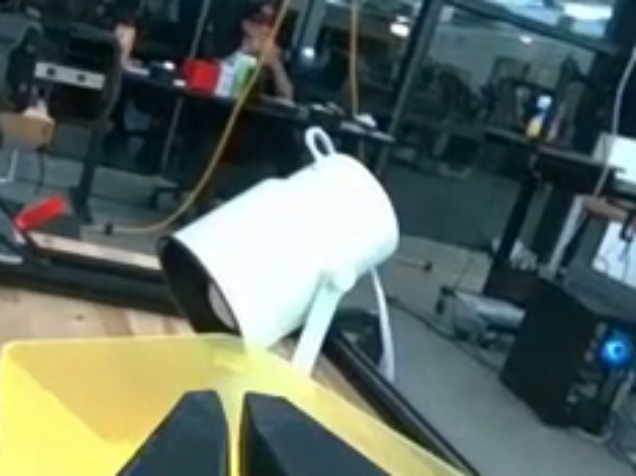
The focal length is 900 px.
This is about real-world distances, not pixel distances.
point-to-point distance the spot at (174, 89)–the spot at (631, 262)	2.03 meters.
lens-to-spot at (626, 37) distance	5.27 meters.
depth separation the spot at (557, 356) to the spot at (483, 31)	1.44 meters.
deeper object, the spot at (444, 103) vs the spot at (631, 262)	The spot at (444, 103).
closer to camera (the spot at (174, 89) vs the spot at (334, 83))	The spot at (174, 89).
